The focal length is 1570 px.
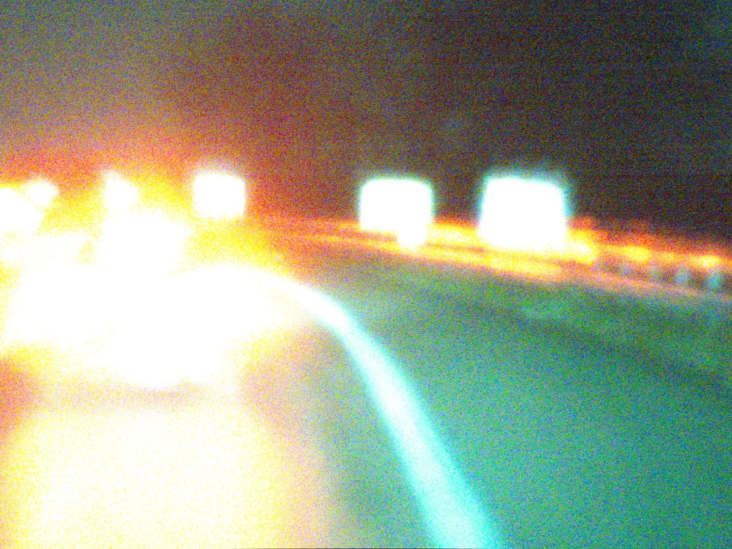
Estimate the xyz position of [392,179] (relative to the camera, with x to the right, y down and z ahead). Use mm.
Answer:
(677, -2441, 40463)

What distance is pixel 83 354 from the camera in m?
12.6

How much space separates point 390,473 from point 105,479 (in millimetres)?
1772

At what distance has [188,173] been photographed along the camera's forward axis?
181ft

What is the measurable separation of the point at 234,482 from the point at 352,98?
104ft

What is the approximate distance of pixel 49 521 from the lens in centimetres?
821

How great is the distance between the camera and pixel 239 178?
55.5 metres

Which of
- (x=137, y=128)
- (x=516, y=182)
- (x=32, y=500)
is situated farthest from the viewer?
(x=137, y=128)

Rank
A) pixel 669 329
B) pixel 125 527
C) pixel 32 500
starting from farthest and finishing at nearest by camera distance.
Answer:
pixel 669 329 > pixel 32 500 > pixel 125 527

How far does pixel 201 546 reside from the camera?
24.4 feet

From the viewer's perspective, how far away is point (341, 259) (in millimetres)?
40558

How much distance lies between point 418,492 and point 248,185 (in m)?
47.0

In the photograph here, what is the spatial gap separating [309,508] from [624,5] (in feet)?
98.5

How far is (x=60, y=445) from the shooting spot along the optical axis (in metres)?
10.6

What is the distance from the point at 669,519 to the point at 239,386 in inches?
208

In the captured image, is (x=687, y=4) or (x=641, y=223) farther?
(x=687, y=4)

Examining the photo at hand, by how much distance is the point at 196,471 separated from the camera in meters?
9.78

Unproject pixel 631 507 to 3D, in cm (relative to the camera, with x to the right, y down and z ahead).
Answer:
(145, 126, 856)

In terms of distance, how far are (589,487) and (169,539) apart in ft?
9.30

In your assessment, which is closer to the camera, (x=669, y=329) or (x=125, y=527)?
(x=125, y=527)

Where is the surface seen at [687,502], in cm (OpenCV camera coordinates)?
(179, 126, 874)

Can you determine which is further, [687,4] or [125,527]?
[687,4]

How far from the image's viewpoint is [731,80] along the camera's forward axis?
3813cm
